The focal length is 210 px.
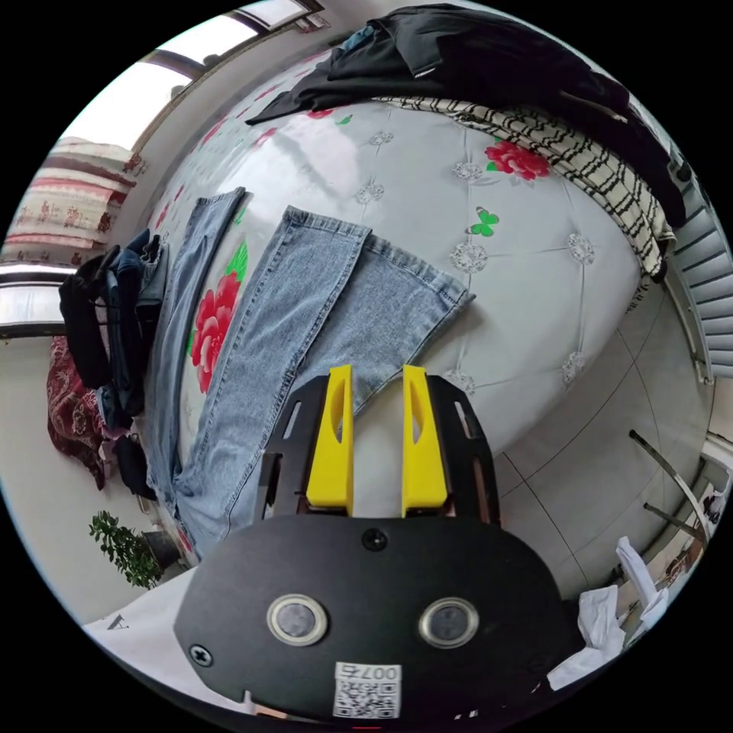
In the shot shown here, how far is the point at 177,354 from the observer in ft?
1.17

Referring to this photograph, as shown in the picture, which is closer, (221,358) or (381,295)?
(381,295)

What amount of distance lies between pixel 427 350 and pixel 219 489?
40.6 centimetres

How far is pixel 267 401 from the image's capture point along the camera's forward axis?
0.24m

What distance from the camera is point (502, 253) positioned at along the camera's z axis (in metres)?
0.15

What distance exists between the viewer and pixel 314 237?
215 mm

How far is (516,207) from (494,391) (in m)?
0.18

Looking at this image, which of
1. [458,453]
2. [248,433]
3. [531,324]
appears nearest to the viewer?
[458,453]

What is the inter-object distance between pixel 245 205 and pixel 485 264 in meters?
0.40

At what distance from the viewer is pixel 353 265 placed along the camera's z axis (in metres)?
0.20

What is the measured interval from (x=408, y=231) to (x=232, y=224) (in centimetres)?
32.8

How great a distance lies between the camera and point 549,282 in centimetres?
13.9

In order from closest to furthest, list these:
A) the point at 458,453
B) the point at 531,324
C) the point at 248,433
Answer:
the point at 458,453, the point at 531,324, the point at 248,433

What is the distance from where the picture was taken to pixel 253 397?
0.25 meters

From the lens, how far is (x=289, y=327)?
0.23 m

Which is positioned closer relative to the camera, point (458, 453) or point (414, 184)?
point (458, 453)

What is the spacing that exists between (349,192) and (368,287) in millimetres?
135

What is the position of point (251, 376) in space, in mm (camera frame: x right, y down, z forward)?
(-150, 3, 251)

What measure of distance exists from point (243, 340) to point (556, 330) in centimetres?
34.8

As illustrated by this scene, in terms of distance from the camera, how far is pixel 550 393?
14.7cm

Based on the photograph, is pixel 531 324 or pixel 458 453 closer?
pixel 458 453

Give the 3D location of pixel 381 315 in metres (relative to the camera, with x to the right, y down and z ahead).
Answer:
(0.011, -0.052, 0.191)

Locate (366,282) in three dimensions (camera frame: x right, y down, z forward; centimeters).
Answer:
(-0.3, -8.7, 19.7)
